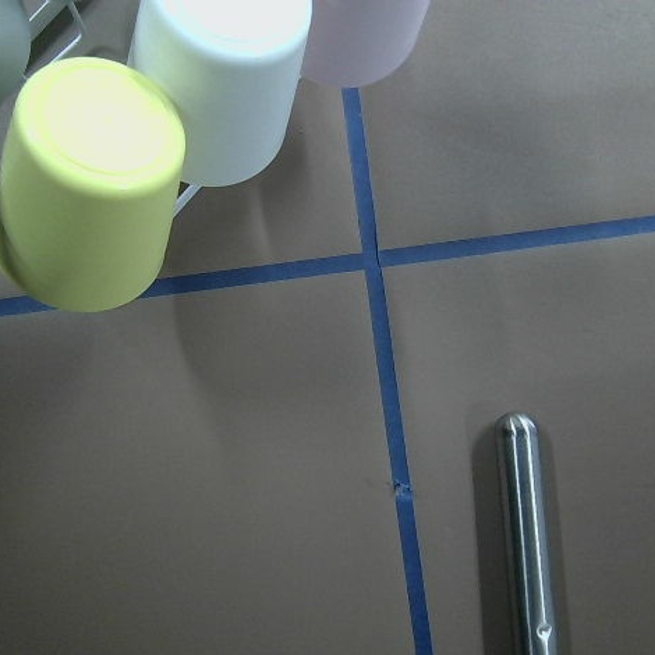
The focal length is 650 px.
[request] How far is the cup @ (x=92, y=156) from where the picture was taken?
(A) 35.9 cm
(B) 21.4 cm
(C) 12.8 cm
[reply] (B)
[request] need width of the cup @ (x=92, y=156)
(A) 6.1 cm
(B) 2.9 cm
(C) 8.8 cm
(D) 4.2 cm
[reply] (A)
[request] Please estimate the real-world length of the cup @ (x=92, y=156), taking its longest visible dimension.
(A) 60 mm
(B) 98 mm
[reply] (B)
